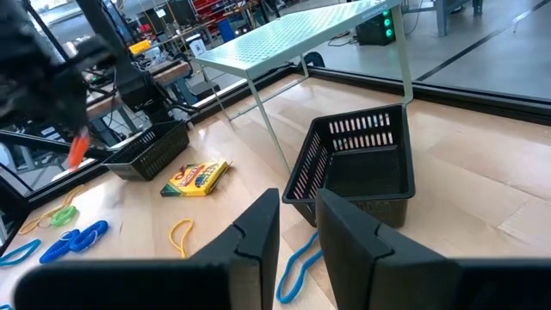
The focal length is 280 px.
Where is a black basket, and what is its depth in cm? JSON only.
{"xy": [357, 168], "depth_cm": 33.9}
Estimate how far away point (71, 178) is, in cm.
65.3
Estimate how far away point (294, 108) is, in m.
0.569
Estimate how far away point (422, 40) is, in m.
3.034
